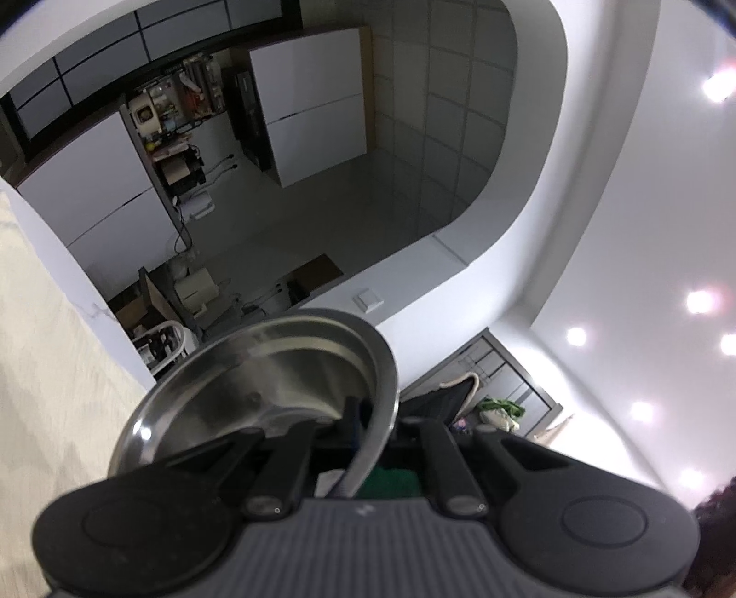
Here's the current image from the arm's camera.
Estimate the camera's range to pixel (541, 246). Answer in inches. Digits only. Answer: 66.1
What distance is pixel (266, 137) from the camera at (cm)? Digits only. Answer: 173.7
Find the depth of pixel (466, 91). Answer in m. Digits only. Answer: 1.343
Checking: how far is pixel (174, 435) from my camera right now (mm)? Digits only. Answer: 153
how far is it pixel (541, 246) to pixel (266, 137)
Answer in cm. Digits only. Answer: 170.0
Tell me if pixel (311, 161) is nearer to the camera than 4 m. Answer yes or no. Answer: Yes
